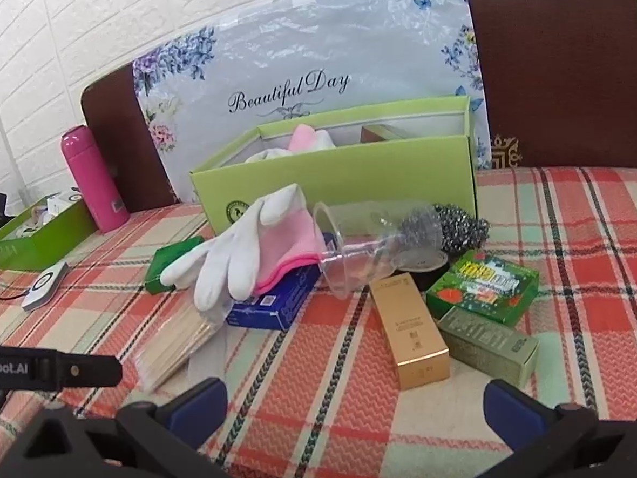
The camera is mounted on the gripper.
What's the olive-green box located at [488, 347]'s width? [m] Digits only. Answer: 0.029
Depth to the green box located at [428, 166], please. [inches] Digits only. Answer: 12.3
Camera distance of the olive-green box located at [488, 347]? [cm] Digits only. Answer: 21.5
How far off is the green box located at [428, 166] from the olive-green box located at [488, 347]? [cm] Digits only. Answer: 16.4
